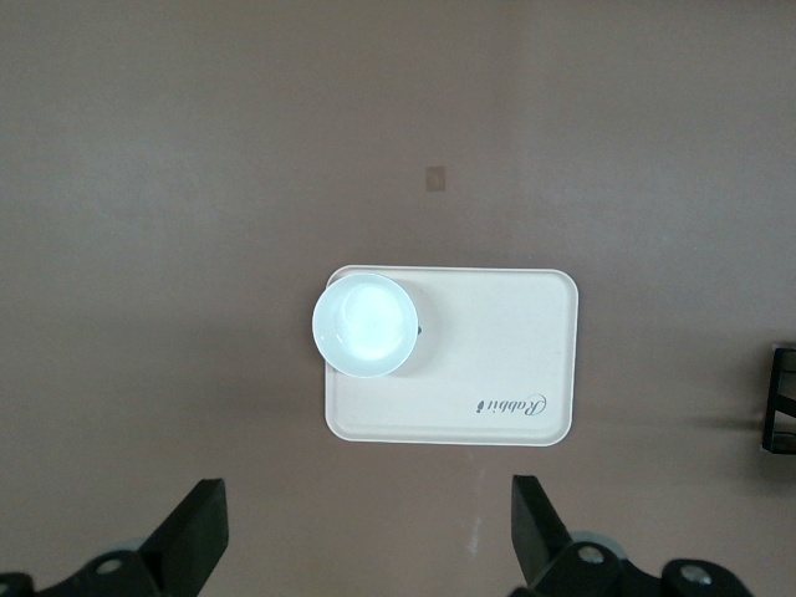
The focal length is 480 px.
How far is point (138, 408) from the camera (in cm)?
61.9
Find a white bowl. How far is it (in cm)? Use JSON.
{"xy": [366, 326], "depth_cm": 58.3}
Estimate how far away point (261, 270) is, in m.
0.598
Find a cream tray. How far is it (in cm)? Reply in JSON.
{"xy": [498, 360], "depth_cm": 59.8}
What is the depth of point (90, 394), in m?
0.619
